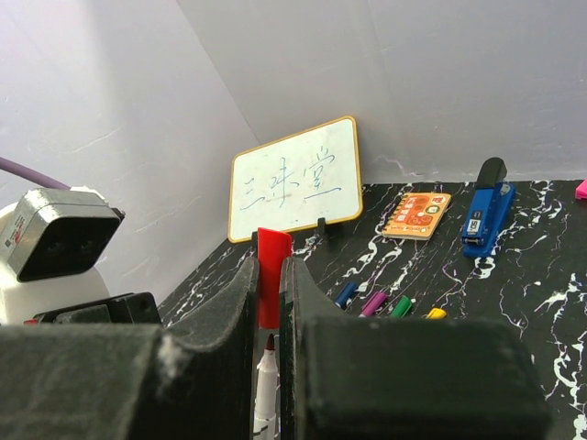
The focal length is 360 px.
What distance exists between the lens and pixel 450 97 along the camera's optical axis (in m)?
0.550

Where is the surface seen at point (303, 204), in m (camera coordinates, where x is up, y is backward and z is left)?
(0.035, -0.681, -0.017)

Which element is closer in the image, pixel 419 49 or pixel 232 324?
pixel 232 324

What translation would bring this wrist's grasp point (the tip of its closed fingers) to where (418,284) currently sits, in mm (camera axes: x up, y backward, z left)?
(-63, -320, -170)

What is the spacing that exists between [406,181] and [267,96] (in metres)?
0.358

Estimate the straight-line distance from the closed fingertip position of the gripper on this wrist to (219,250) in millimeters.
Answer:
683

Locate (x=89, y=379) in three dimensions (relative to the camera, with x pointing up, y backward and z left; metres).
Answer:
(-0.013, -0.030, 0.017)

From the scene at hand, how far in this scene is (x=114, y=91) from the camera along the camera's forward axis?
0.691 meters

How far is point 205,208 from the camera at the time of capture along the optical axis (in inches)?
32.90

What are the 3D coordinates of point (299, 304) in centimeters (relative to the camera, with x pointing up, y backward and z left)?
(-2.1, -9.1, -0.1)

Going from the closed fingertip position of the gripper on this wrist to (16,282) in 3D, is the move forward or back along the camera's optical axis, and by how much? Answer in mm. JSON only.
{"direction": "forward", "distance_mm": 19}

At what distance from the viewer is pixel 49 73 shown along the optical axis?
2.040 feet

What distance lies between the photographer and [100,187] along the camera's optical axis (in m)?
0.687

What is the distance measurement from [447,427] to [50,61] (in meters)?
0.794

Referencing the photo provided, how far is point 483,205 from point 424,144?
0.203 meters

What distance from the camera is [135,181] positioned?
0.728 meters

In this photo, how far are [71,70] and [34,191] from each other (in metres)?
0.613

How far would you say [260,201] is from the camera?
2.436 feet

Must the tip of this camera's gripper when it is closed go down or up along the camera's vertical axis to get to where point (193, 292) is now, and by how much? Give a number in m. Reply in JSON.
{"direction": "down", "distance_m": 0.122}

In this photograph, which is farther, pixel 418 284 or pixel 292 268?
pixel 418 284

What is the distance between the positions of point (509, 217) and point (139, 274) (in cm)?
67.6

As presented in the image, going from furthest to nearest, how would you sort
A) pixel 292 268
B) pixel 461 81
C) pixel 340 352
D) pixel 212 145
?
pixel 212 145, pixel 461 81, pixel 292 268, pixel 340 352

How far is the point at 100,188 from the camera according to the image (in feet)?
2.255

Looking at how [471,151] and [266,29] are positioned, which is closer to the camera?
[471,151]

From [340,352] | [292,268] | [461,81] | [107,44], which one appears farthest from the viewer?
[107,44]

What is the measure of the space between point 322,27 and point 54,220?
1.903 feet

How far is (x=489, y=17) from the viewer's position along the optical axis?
45.5cm
